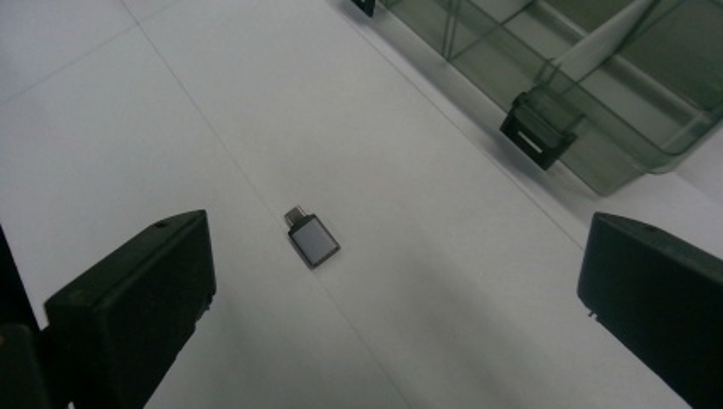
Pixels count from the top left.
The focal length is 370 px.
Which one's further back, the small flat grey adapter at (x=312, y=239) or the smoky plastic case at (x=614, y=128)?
It would be the small flat grey adapter.
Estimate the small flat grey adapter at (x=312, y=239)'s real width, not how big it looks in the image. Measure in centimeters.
I'd say 1.4 centimeters.
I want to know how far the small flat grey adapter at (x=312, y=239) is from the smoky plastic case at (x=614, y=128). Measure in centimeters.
Roughly 11.6 centimeters.
